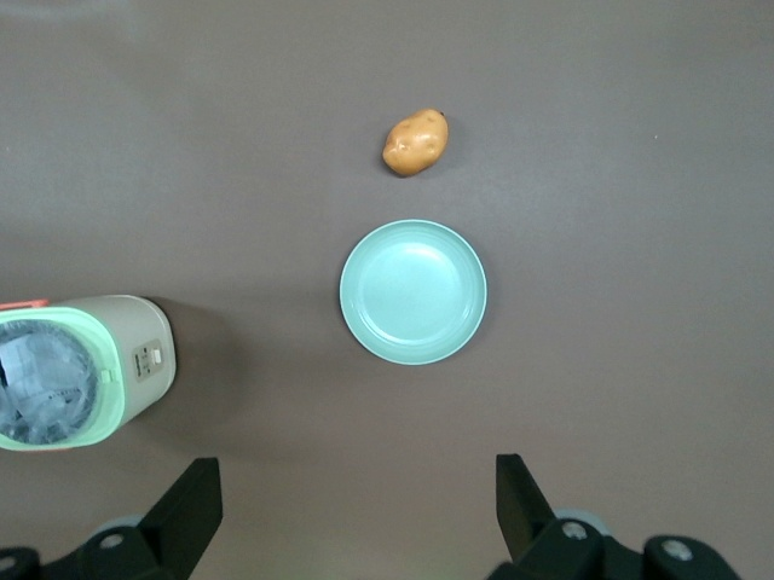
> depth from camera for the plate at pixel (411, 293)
25.5 in.
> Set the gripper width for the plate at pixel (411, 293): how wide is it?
7.9 in.
